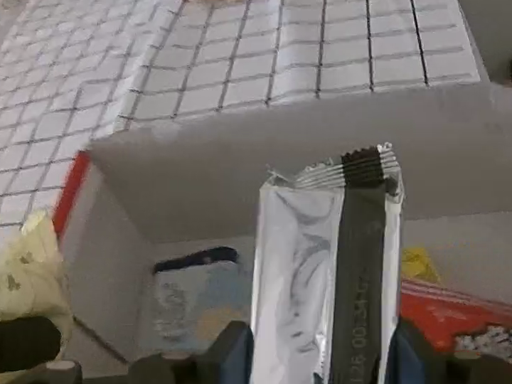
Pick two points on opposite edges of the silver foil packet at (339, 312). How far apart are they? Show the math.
Real span ~ 3.8 cm
Endpoints: (251, 309), (398, 314)
Span in the image = sqrt((398 - 251)**2 + (314 - 309)**2) = 147 px
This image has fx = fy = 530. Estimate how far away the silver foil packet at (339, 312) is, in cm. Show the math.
Depth = focal length * real span / span in the image = 530 * 3.8 / 147 = 13.7 cm
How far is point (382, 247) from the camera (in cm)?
13.9
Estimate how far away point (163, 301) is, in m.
0.33
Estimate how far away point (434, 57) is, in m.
0.45
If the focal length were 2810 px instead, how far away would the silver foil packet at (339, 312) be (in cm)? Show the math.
Depth = focal length * real span / span in the image = 2810 * 3.8 / 147 = 72.6 cm
